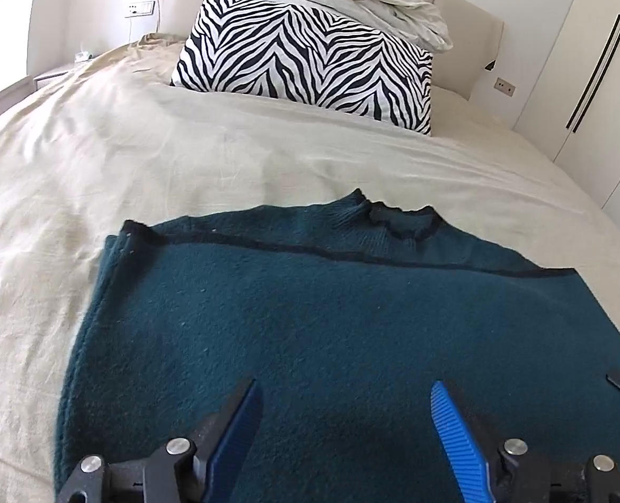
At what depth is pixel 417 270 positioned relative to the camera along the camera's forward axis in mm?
256

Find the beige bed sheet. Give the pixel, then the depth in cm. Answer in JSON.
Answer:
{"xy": [81, 195], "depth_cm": 25.6}

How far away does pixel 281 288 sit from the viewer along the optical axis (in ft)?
0.694

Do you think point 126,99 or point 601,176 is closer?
point 126,99

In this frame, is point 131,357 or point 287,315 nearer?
point 131,357

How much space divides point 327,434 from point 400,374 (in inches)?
2.38

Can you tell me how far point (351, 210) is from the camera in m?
0.295

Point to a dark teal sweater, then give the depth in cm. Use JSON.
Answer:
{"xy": [346, 332], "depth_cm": 19.6}

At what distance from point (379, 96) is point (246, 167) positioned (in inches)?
17.61

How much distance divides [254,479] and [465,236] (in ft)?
0.977

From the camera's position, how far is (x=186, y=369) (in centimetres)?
15.6

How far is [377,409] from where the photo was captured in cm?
15.8

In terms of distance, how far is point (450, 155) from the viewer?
1.843 feet

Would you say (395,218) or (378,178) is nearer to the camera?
(395,218)

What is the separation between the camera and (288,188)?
31.9 cm

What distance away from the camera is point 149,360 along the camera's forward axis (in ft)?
0.504

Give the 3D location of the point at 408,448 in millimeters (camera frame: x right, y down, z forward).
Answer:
(50, 102, 142)

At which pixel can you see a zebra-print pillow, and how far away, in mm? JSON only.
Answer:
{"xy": [304, 62], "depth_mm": 609}

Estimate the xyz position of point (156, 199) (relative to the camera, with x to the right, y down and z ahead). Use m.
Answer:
(-0.140, -0.051, 0.271)

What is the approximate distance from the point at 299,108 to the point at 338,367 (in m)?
0.539
